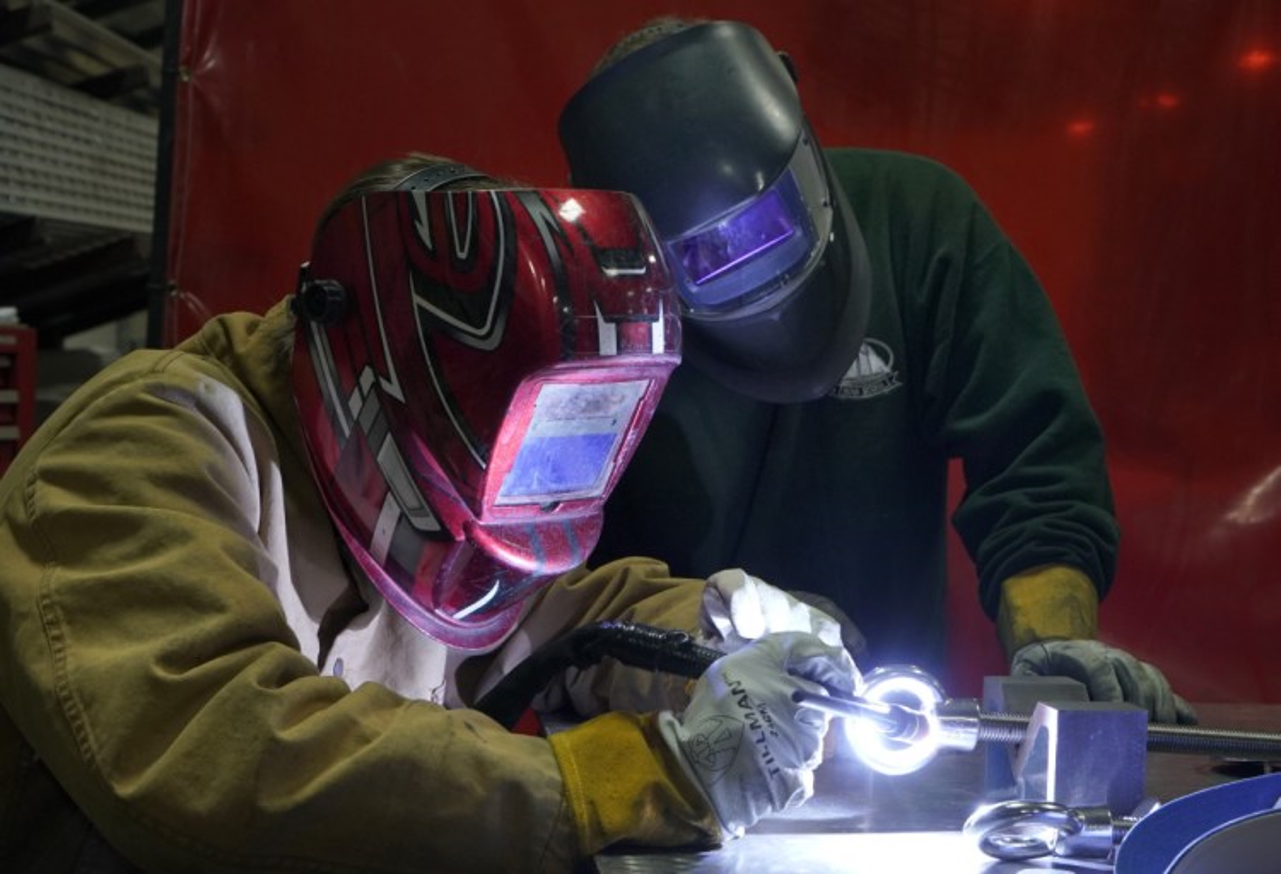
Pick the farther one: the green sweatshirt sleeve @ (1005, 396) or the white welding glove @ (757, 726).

green sweatshirt sleeve

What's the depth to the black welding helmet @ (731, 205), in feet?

6.4

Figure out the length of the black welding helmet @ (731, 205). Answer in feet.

1.1

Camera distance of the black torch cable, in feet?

5.8

